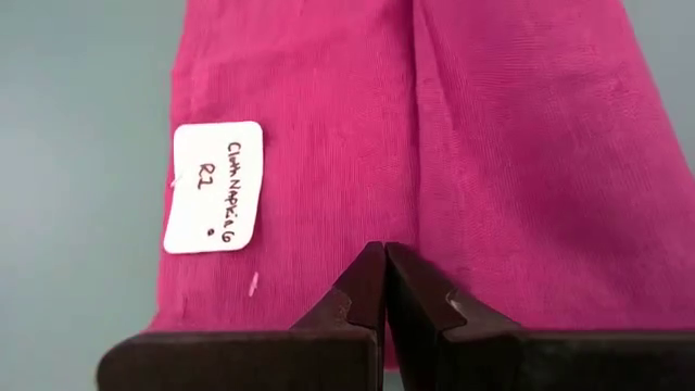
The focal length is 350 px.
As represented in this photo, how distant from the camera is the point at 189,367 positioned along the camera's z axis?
0.04 m

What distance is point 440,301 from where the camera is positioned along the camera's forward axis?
0.224 feet

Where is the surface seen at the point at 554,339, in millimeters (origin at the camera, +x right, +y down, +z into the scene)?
(21, 14, 35)

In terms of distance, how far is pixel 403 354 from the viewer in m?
0.08

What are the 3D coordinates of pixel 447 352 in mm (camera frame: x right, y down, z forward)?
(15, 24, 55)

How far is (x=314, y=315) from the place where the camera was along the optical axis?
0.208 feet

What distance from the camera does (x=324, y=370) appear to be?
3.7 centimetres

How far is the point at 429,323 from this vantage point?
0.06 m

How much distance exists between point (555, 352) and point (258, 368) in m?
0.03

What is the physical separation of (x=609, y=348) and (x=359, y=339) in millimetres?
26

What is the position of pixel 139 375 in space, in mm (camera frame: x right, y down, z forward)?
(-22, 19, 37)

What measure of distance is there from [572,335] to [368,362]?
2.1 centimetres

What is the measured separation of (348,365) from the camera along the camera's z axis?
0.119ft

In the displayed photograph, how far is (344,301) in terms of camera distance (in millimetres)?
68

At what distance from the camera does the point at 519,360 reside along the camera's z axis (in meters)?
0.04

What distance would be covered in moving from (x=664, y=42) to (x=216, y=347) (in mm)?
173
